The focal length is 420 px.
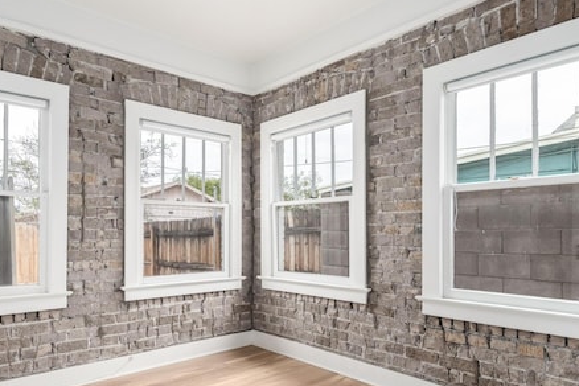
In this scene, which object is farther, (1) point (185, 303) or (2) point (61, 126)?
(1) point (185, 303)

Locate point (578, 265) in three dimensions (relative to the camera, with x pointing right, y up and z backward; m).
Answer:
(1.63, -0.42, -2.56)

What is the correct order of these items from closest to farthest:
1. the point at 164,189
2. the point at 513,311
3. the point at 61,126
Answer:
the point at 513,311, the point at 61,126, the point at 164,189

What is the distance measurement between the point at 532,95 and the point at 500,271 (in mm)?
1108

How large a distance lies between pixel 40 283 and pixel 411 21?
337 cm

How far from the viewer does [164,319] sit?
365cm

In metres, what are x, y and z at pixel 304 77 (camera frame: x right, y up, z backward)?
(0.12, 1.07, -4.08)

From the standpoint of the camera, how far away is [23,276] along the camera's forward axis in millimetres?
2906

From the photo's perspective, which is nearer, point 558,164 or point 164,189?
point 558,164

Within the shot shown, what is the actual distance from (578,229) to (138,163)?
3.13 m

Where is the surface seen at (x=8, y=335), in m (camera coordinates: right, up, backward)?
(-2.01, -1.01, -2.74)

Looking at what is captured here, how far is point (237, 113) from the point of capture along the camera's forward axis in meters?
4.40

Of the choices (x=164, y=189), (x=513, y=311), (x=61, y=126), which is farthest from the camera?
(x=164, y=189)

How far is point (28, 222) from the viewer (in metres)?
2.97

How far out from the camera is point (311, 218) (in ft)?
13.2

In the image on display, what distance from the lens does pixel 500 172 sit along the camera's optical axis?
2.91 meters

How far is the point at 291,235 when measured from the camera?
4180 mm

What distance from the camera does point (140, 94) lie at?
363 centimetres

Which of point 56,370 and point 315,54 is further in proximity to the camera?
point 315,54

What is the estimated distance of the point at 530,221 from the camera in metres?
2.76

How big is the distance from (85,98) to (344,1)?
7.09 feet

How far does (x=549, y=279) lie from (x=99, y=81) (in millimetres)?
3485

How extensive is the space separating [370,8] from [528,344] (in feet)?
8.62
